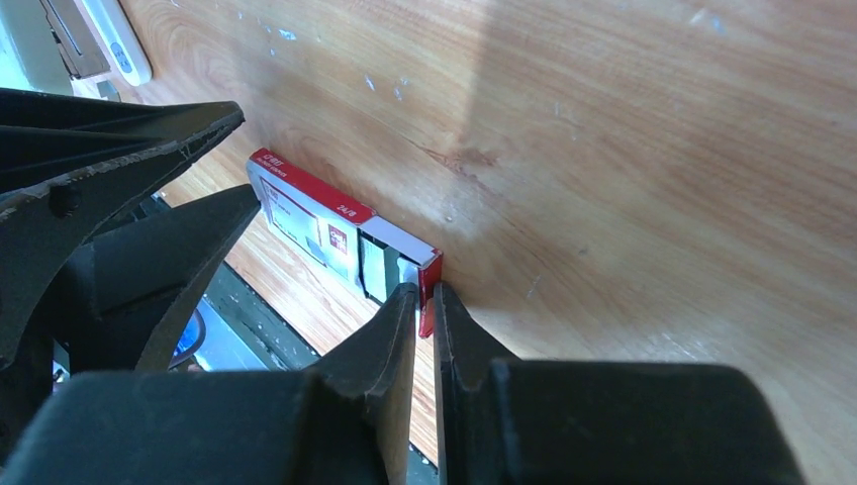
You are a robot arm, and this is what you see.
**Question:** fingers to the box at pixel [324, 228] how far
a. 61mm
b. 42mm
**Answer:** b.

